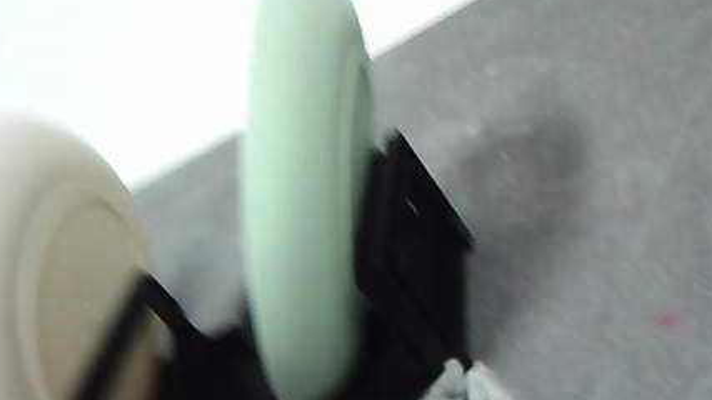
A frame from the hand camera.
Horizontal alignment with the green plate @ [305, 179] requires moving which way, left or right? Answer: Left
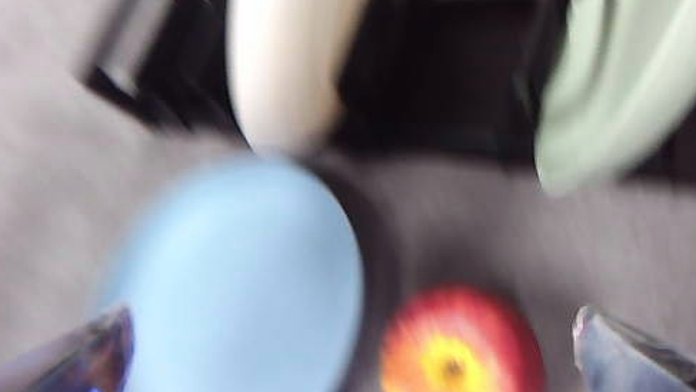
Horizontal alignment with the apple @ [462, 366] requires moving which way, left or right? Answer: Right
